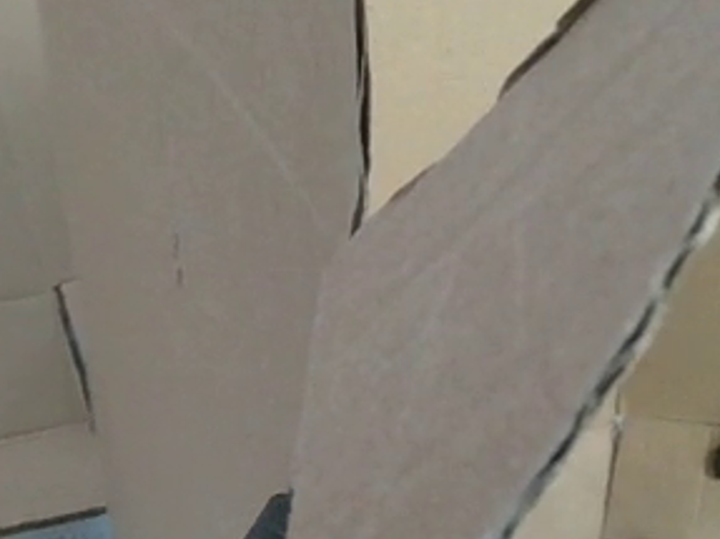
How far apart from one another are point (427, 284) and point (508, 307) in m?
0.012

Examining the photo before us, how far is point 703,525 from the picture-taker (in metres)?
0.459

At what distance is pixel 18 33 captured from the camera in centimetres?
51.0

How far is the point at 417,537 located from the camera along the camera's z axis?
0.226 feet

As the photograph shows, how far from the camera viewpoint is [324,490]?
0.081 meters

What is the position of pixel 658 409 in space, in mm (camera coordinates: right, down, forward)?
(125, 59, 449)

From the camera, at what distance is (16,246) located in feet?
1.481

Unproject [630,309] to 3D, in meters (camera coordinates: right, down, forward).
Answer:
(0.016, 0.002, 0.064)

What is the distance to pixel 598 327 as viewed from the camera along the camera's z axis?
0.217 ft

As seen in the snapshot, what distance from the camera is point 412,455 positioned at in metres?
0.075

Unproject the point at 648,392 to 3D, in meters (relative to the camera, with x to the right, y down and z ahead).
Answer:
(0.120, 0.051, 0.445)

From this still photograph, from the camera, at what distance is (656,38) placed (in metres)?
0.074

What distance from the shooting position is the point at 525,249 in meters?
0.076
